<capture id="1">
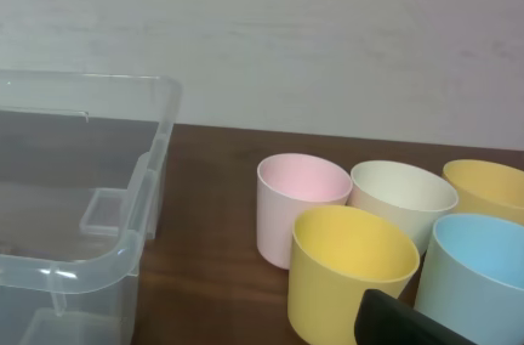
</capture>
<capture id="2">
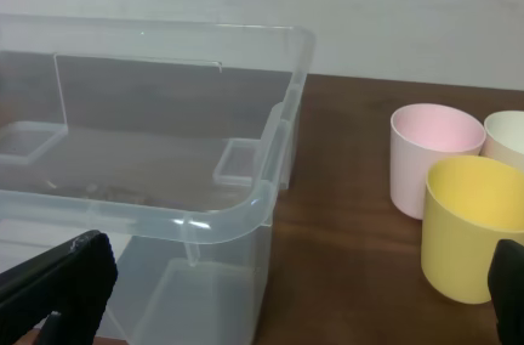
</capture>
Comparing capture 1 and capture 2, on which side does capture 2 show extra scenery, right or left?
left

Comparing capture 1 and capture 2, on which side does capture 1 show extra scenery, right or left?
right

